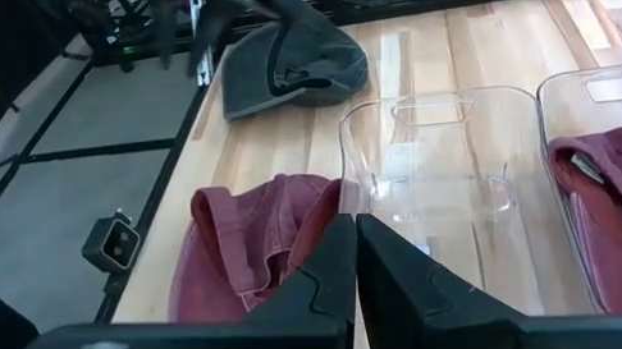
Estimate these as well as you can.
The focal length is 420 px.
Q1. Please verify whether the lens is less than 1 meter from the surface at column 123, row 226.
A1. Yes

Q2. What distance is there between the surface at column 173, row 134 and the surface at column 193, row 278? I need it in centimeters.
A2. roughly 177.6 centimeters

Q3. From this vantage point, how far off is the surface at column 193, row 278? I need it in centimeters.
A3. Somewhere near 38.1 centimeters.

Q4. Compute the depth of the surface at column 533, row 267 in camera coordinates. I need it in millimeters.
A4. It's 354 millimeters away.

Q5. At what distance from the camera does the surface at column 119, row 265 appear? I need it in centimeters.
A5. Its depth is about 44.5 centimeters.

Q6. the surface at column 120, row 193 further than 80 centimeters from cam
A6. Yes

